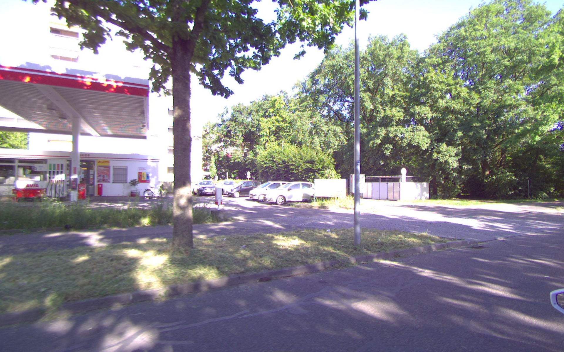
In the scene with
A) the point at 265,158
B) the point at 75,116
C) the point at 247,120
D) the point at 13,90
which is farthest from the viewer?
the point at 247,120

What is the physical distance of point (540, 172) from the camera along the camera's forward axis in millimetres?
33946

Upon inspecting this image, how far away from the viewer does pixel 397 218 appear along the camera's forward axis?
39.6 ft

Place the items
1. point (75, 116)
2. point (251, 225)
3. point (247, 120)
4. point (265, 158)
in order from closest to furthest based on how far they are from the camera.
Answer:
1. point (251, 225)
2. point (75, 116)
3. point (265, 158)
4. point (247, 120)

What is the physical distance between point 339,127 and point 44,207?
31.9m

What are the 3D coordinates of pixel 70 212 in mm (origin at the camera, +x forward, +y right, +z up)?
(9386, -6948, -1061)

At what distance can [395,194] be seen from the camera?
26528mm

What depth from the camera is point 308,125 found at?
3745 centimetres

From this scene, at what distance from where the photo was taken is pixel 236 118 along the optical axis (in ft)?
201

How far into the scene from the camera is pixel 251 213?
12.8m

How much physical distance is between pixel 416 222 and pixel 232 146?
58180 millimetres

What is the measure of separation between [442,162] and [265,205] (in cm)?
1677

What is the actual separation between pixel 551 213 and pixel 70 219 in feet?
71.8

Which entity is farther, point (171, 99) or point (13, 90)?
point (13, 90)

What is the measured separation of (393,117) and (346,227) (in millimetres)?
20495

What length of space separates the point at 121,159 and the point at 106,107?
8.48 metres

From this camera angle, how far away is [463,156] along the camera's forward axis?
1030 inches

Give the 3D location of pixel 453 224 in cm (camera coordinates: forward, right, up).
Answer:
(1116, 653, -173)

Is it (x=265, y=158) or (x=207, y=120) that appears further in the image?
(x=207, y=120)

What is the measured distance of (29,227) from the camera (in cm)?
833

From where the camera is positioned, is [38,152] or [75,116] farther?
[38,152]

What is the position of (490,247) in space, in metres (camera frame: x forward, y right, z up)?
(7.42, 5.29, -1.71)

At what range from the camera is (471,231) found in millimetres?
9792
